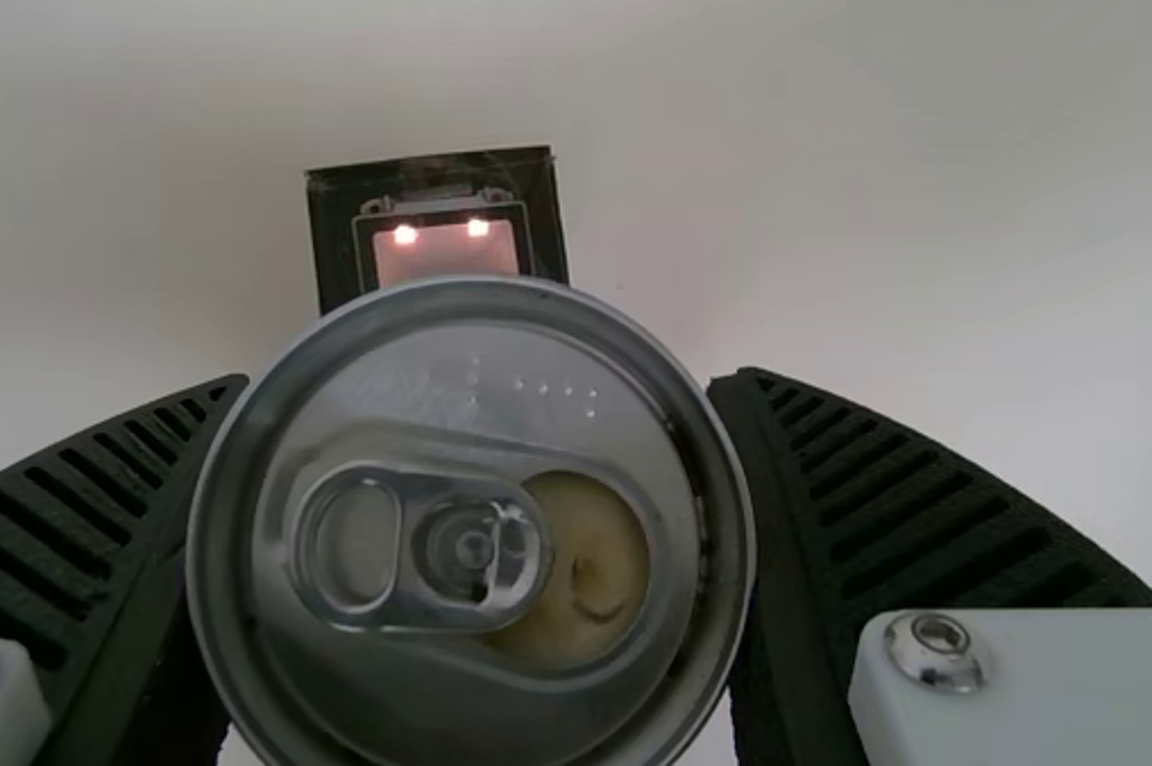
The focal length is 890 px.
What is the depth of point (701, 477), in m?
0.095
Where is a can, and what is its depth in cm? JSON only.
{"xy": [434, 719], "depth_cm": 8.8}
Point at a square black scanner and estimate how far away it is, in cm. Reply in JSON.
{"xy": [441, 196], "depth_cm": 25.2}
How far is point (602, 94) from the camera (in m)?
0.259
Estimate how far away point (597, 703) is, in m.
0.089
